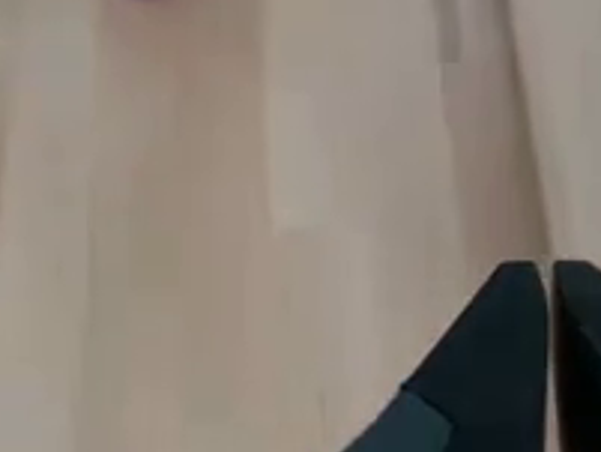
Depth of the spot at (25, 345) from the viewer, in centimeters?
50.0 cm, roughly.
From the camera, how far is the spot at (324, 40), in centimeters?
Somewhere near 53.4 cm.
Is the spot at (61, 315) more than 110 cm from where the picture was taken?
No
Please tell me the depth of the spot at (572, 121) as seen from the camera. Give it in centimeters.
About 43.3 cm.
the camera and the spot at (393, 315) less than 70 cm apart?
Yes
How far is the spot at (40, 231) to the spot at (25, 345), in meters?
Somewhere around 0.060 m.
